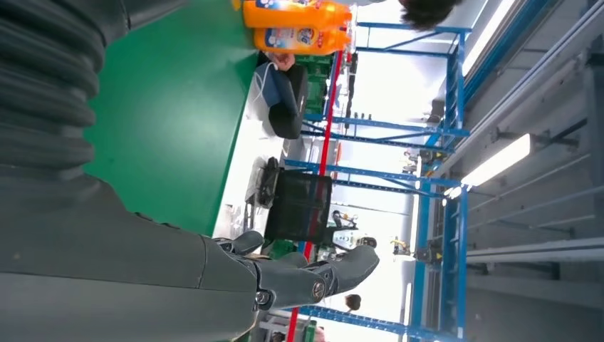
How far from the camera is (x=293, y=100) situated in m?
1.01

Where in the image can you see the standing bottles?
(296,25)
